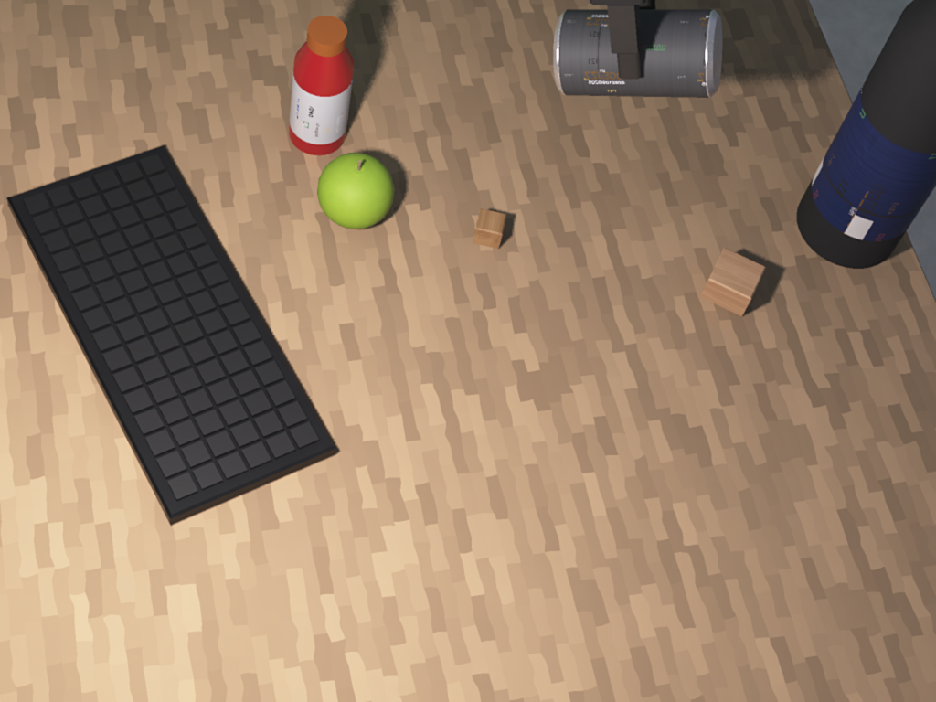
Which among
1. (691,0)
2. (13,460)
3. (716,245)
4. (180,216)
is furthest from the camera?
(691,0)

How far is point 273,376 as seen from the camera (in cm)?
118.0

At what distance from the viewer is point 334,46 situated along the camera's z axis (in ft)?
3.979

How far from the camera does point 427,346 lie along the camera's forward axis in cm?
123.2

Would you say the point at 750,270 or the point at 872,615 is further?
the point at 750,270

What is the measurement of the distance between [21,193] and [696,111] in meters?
0.573

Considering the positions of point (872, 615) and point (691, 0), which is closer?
point (872, 615)

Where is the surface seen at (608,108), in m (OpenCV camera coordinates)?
(0.121, -0.209, 1.383)

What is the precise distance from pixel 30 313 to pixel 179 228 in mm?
129

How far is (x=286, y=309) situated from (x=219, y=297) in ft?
0.176

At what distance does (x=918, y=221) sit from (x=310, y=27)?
60.70 inches

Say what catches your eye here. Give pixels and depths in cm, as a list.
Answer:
- block [489, 228]: 127.2 cm
- can [664, 48]: 120.1 cm

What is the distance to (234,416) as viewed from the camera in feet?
3.800

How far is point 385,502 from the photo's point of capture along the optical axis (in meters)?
1.159

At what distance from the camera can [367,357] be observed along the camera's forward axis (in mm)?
1220

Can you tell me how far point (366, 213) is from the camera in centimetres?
124.3

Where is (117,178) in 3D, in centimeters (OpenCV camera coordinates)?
(-27.3, -13.4, 125.1)

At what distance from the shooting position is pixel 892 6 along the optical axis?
2.757 metres
